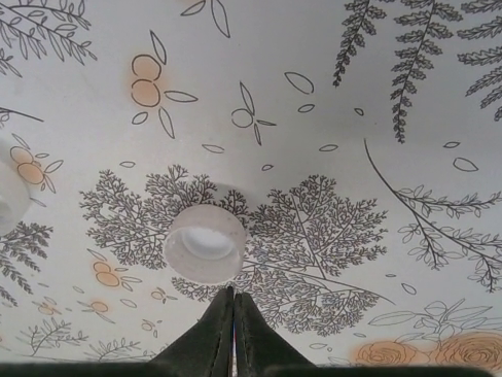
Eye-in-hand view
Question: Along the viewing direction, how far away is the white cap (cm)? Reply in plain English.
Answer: Around 16.2 cm.

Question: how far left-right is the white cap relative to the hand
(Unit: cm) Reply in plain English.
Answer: Probably 1.1 cm to the left.

